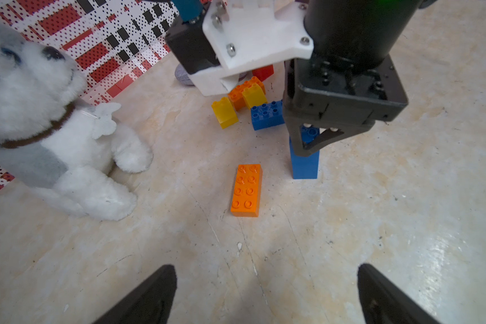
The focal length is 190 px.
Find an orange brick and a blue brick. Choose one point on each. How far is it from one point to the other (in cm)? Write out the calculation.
Orange brick: at (247, 190), depth ≈ 24.1 cm
Blue brick: at (266, 114), depth ≈ 29.8 cm
Gap in the image plane ≈ 10.8 cm
Depth gap = 29.8 - 24.1 = 5.7 cm
Straight-line distance = sqrt(gap in the image plane^2 + depth gap^2) = sqrt(10.8^2 + 5.7^2) = 12.2 cm
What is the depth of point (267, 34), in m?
0.12
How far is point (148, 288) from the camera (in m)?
0.08
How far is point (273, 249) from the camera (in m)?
0.22
